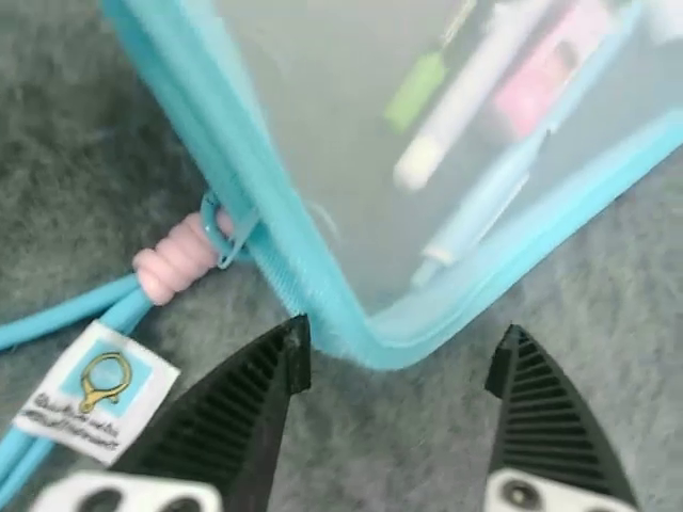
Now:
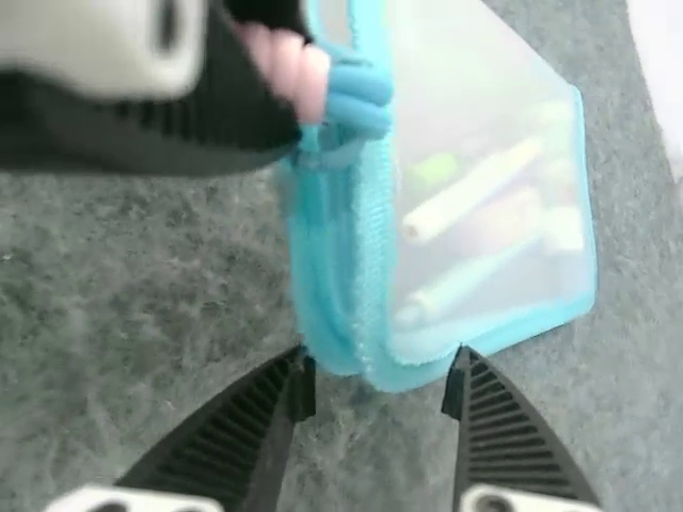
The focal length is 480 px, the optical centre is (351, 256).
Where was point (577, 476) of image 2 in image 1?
on the gripper
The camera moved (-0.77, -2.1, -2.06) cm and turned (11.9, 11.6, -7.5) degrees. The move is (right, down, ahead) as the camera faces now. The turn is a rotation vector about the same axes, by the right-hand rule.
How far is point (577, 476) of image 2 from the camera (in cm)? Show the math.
Match in image 1: it moves with the camera, so can't triangulate
Depth by eye ≈ 8.0 cm
